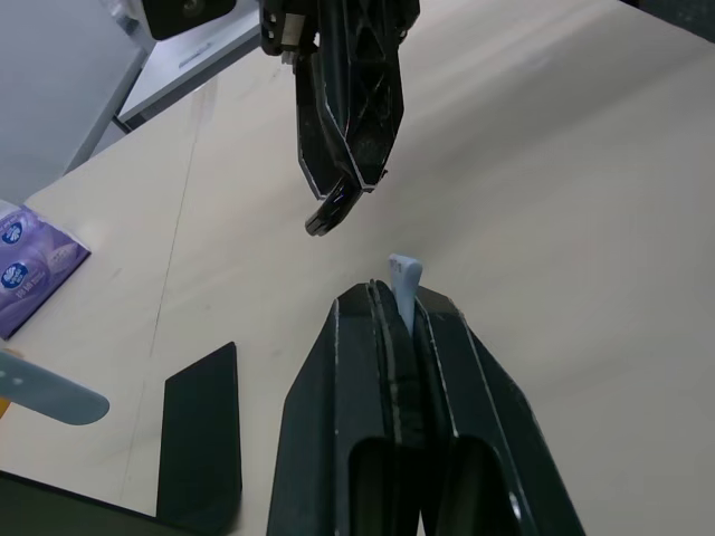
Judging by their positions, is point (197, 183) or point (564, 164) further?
point (197, 183)

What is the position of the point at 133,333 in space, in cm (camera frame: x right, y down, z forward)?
(-17.5, 5.2, 34.3)

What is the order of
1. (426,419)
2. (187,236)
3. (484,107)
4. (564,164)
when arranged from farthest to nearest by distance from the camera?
(187,236) > (484,107) > (564,164) > (426,419)

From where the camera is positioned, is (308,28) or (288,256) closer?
(308,28)

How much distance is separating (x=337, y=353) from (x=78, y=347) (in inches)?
15.33

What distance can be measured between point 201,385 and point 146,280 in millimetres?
159

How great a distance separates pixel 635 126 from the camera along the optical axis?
0.22m

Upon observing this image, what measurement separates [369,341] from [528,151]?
21.8 cm

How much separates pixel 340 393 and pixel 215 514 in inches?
7.52

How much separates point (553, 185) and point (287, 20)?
0.15 metres

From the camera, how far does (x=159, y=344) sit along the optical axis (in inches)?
12.52

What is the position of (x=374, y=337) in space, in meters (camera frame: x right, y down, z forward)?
(0.003, 0.011, 0.070)

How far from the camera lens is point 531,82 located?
0.934 ft

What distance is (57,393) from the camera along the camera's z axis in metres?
0.17

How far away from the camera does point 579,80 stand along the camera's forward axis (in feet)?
0.86

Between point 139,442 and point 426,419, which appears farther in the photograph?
point 139,442

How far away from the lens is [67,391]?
174 mm

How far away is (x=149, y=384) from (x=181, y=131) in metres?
0.40

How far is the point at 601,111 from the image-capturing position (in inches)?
9.43

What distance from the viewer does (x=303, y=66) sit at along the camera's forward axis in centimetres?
18.0

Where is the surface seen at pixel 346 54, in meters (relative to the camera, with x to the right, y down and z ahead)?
(-0.003, -0.065, 0.134)

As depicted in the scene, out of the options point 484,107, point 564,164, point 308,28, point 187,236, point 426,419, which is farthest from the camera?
point 187,236

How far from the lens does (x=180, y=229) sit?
0.41 m
